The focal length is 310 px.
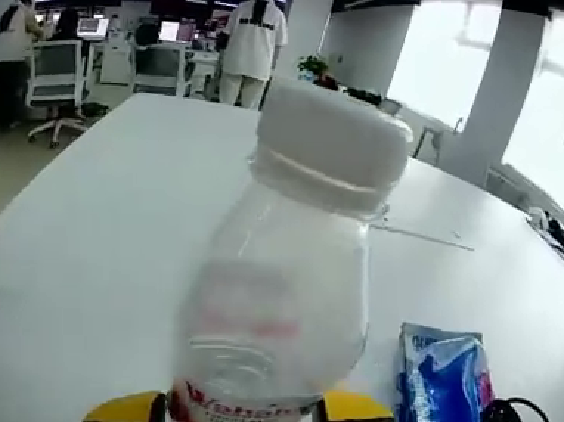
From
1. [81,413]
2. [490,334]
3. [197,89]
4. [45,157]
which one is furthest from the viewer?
[197,89]

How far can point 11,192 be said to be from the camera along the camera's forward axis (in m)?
1.41

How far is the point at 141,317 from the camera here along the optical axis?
0.20 meters

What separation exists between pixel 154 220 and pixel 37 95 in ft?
8.06

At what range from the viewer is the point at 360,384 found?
20.3 cm

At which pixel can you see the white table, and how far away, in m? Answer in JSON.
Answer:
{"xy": [81, 245], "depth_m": 0.238}

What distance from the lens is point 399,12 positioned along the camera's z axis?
13.359 ft

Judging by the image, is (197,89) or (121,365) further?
(197,89)

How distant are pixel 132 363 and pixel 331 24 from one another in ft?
24.03

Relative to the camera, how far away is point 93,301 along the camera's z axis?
0.19 meters

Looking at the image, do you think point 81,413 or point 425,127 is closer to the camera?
point 81,413

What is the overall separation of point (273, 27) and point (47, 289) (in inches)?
108.04

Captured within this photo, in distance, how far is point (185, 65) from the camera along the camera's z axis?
2.44 meters

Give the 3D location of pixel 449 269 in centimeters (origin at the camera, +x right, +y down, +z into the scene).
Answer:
(25.7, 7.8, 41.9)

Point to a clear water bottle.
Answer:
(266, 304)

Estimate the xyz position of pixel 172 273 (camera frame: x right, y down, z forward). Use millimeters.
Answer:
(-92, 52, 246)

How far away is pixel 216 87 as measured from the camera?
273.0cm

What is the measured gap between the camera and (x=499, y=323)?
0.34 meters

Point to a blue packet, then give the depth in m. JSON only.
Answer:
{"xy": [439, 393], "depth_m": 0.183}

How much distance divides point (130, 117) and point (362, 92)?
3474 millimetres
